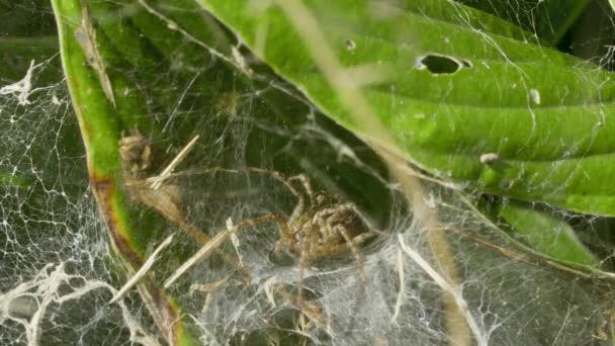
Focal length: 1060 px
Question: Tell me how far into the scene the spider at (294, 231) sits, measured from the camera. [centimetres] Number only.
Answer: 14.8

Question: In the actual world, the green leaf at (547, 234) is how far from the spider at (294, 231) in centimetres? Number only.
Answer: 3.5

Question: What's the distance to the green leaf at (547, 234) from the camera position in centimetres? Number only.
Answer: 13.8

